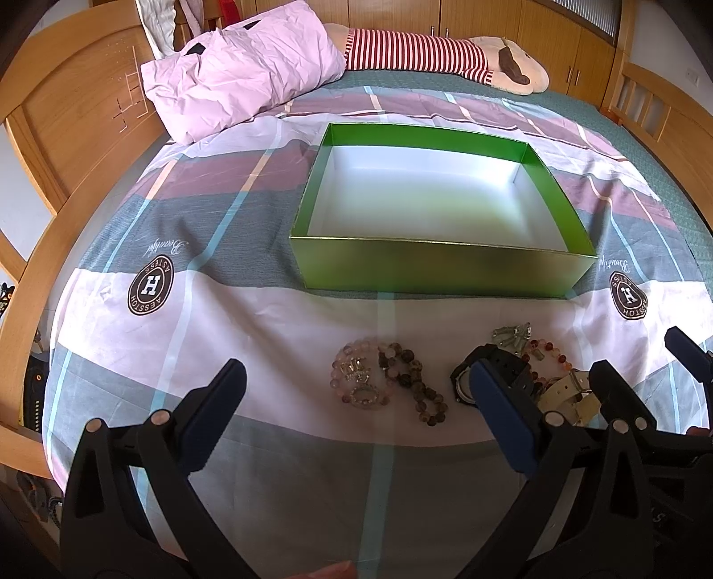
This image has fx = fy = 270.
- is point (236, 503) more distant from the lens than point (453, 112)
True or false?
- false
- From the camera's point of view, which is nearer: point (403, 374) or point (362, 112)?
- point (403, 374)
- Work out how far point (168, 148) is from the camera's viewpoint. [cm]
- 49.5cm
- Work out how far point (236, 503) is from point (463, 296). [cm]
- 27.1cm
- Estimate depth: point (463, 296). [cm]
- 24.5cm
- Depth to point (333, 281), please. [cm]
- 24.3cm
- Determine the distance from point (403, 374) to point (333, 281). [cm]
- 10.0cm
- Measure the straight-line distance from point (168, 148) to point (453, 112). [cm]
- 68.0cm
